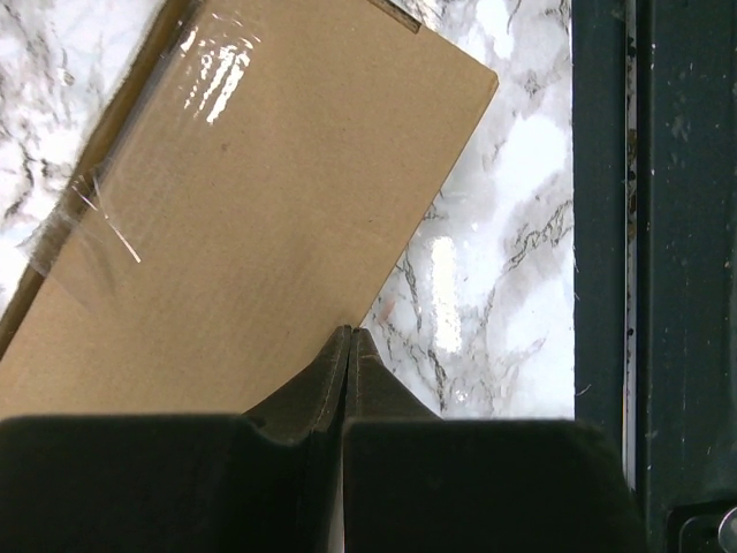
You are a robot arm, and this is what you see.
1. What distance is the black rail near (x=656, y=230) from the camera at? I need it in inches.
Around 8.5 in.
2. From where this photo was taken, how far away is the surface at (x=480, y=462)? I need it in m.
Around 0.032 m.
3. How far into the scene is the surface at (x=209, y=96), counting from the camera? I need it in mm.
Around 139 mm.
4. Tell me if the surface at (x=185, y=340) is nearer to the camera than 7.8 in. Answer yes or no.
Yes.
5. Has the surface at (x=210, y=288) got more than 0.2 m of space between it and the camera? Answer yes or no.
No.
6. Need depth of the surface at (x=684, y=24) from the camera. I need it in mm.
Around 205 mm.
